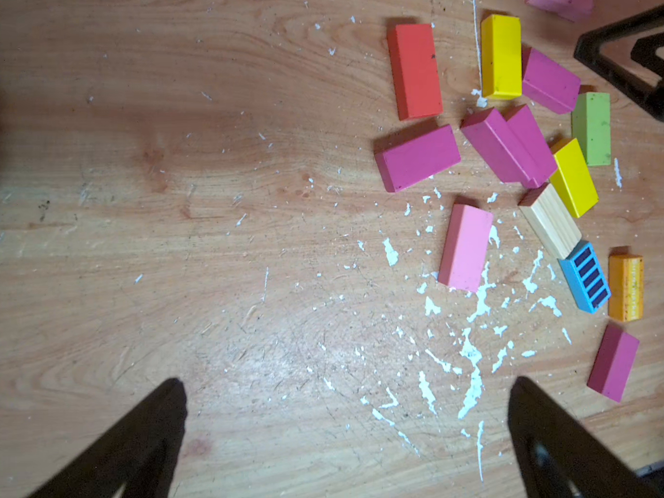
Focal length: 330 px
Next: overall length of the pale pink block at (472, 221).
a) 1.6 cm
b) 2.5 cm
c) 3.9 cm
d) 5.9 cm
d) 5.9 cm
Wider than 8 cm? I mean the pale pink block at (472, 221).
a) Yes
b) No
b) No
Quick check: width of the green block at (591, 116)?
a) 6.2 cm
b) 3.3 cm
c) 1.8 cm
b) 3.3 cm
